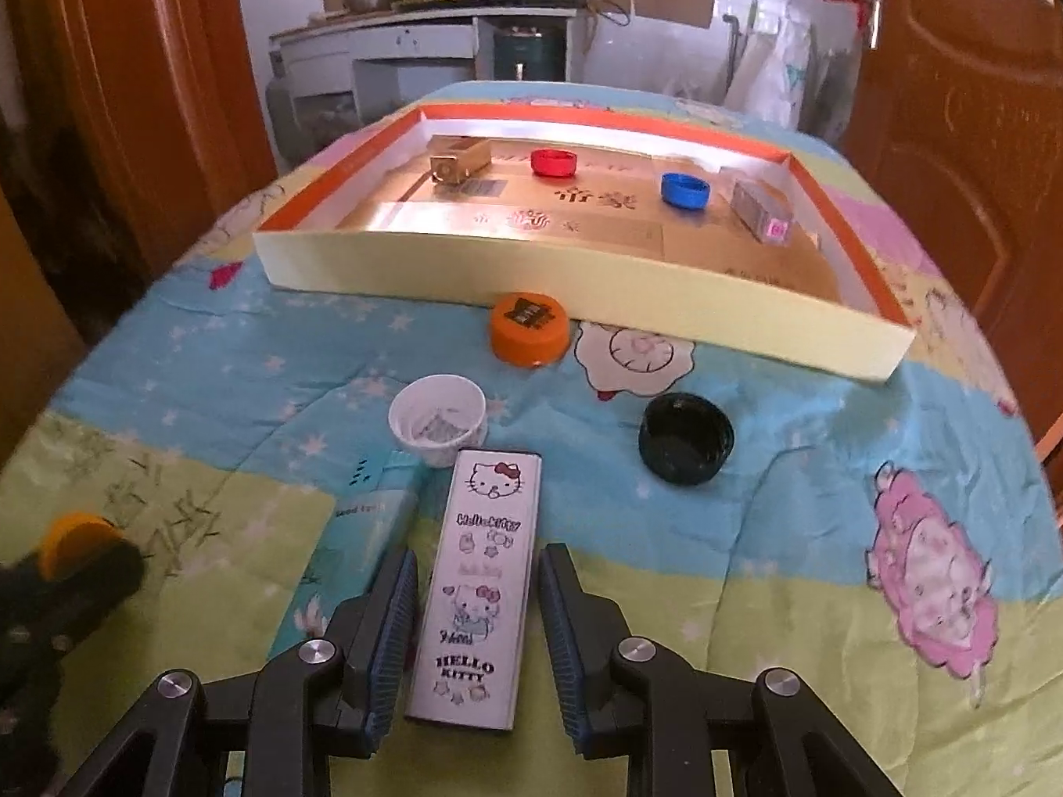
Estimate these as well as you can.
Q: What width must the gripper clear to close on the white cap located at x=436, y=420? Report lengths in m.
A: Approximately 0.031 m.
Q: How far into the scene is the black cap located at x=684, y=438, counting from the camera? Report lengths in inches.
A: Approximately 5.6 in.
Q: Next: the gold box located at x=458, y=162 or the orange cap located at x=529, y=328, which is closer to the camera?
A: The orange cap.
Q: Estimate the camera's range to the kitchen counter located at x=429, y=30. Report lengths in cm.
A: Approximately 125.0 cm.
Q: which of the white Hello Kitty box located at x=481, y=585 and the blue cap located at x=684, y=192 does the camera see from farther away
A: The blue cap.
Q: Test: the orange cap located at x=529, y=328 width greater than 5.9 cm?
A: No.
